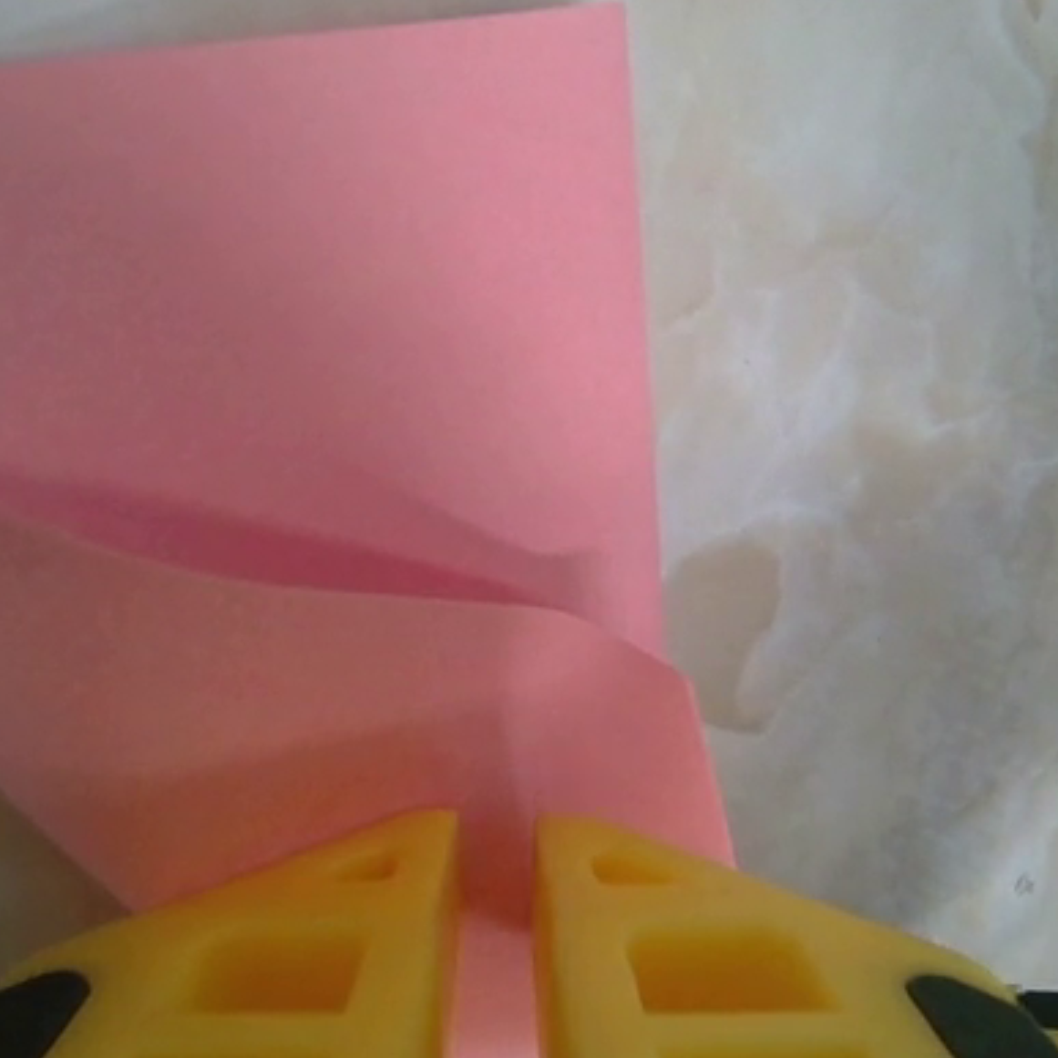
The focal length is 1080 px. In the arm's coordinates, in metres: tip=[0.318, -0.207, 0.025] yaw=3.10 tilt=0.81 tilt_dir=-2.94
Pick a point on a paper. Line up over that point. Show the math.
Paper: at (176, 400)
Where the gripper would land: (489, 856)
Offset right in the image ≈ -0.022 m
Offset up in the image ≈ 0.043 m
Image right, in the arm's axes = (cos(yaw), sin(yaw)) = (cos(3.10), sin(3.10)) = (-0.999, 0.042)
Image up, in the arm's axes = (-sin(yaw), cos(yaw)) = (-0.042, -0.999)
Move = offset right × image right + offset up × image up = -0.022 × (-0.999, 0.042) + 0.043 × (-0.042, -0.999) = (0.020, -0.044) m
New position = tip + move = (0.318, -0.207) + (0.020, -0.044) = (0.338, -0.251) m
Length of the move = √(0.020² + (-0.044)²) = 0.048 m
Already lined up (within 0.02 m)? 0.048 ≥ 0.02, so no
